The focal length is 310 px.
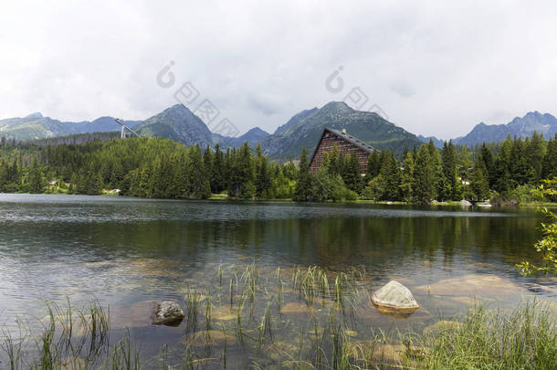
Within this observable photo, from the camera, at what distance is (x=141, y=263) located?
68.8ft

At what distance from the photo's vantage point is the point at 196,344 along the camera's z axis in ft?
31.6

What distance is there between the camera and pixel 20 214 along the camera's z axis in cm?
5444

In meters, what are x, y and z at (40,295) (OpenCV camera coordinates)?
(-10.87, 5.05, 14.27)

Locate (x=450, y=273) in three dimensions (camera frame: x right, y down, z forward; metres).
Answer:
(10.77, 5.54, 19.53)

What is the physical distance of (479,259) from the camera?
80.3ft

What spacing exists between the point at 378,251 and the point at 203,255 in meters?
14.6

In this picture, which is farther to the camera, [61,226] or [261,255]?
[61,226]

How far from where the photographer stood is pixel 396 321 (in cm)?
1170

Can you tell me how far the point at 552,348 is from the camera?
7.23 m

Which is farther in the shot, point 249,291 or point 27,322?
point 249,291

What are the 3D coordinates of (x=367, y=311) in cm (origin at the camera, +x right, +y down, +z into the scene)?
(359, 511, 1257)

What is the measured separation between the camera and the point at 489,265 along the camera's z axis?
72.6 ft

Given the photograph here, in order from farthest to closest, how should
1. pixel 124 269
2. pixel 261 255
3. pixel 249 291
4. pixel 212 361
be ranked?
pixel 261 255 > pixel 124 269 > pixel 249 291 > pixel 212 361

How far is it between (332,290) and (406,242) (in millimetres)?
19285

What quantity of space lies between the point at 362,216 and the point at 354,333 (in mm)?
54160

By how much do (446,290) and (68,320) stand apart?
16.7m

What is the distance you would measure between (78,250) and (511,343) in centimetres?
2786

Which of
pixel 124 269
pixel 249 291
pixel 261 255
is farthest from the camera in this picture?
pixel 261 255

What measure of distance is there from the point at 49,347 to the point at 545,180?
13.5m

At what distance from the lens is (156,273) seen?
1834 cm

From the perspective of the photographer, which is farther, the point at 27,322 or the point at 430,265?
the point at 430,265

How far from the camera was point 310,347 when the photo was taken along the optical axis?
9.55 m
